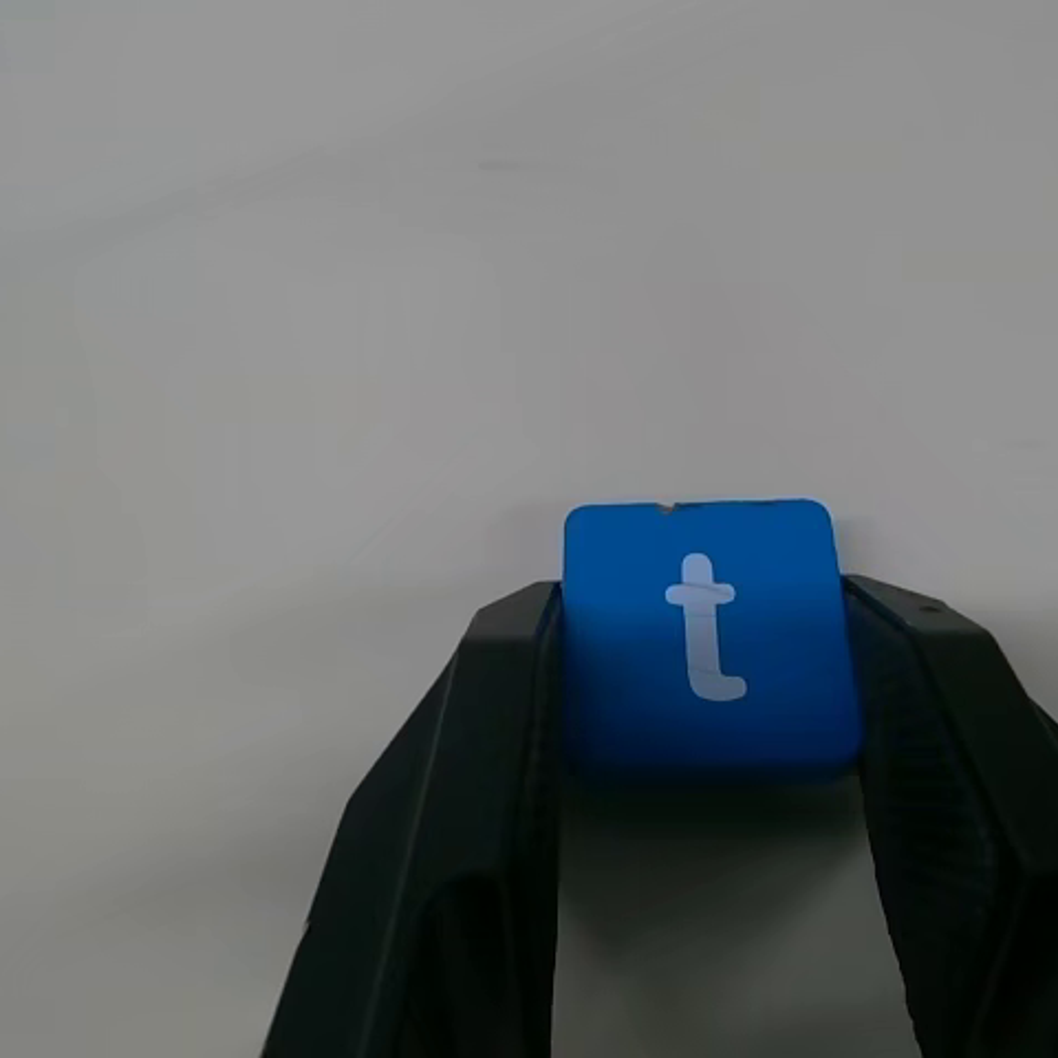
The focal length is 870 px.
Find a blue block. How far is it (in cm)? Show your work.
Pixel: (710, 666)
Edges: (709, 504), (713, 777)
Span in pixels = sqrt((713 - 709)**2 + (777 - 504)**2) = 273 px
True span ~ 2.9 cm
Distance = focal length * true span / span in pixels = 870 * 2.9 / 273 = 9.2 cm
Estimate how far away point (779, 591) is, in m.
0.09
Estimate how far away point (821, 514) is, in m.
0.10
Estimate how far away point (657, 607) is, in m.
0.09
